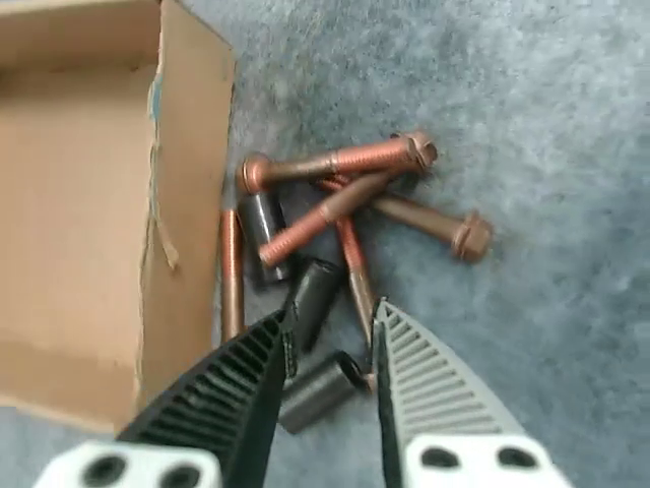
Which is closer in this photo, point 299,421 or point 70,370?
point 299,421

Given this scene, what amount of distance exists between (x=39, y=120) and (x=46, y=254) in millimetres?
71

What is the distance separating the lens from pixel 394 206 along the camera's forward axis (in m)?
0.174

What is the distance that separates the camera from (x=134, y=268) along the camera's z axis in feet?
0.725

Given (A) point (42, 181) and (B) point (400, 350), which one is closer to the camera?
(B) point (400, 350)

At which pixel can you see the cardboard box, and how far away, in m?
[188, 235], 0.181 m

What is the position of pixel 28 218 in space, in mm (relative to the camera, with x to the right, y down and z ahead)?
(-156, -13, 244)

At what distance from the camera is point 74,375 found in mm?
203

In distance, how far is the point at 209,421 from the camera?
8.5 centimetres

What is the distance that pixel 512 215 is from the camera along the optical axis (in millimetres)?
168

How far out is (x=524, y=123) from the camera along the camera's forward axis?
0.168 meters

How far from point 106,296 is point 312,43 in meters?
0.153

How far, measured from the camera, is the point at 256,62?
0.204 m

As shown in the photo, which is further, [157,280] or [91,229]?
[91,229]

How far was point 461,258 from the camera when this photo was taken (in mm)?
172

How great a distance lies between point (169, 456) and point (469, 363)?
12.7 cm

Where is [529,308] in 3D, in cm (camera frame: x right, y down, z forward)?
(7.4, 2.3, 16.5)
